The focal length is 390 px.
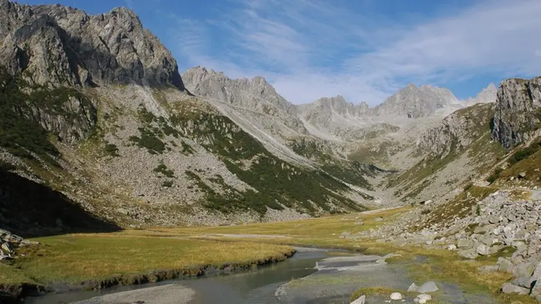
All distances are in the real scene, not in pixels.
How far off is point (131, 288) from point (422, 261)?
38704 millimetres

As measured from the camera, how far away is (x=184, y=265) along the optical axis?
58.0 metres

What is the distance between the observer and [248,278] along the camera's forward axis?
177 feet

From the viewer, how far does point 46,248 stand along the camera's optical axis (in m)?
55.2

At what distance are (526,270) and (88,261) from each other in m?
49.9

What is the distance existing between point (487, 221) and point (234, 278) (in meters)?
38.5

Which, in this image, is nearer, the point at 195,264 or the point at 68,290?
the point at 68,290

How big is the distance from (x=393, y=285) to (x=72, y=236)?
212 ft

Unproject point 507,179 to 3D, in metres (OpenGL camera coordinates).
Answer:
(48.21, -5.53, -79.81)

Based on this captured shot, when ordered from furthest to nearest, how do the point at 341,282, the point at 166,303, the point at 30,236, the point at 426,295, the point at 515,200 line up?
the point at 30,236, the point at 515,200, the point at 341,282, the point at 166,303, the point at 426,295

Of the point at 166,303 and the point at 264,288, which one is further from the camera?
the point at 264,288

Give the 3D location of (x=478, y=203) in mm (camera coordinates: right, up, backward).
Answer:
(37104, -9174, -69938)

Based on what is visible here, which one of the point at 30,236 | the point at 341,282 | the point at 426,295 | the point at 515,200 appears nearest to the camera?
the point at 426,295

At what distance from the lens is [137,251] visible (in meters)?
65.4

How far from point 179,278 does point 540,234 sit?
4464 centimetres

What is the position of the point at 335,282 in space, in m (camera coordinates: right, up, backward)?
(7.53, -15.09, -45.28)

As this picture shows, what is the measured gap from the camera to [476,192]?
7725cm

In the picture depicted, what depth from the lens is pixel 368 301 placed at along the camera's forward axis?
109 ft

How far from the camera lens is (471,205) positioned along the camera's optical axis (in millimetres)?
74188

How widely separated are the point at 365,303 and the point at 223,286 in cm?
2056

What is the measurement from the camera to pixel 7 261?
146 feet

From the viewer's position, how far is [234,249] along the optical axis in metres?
73.8
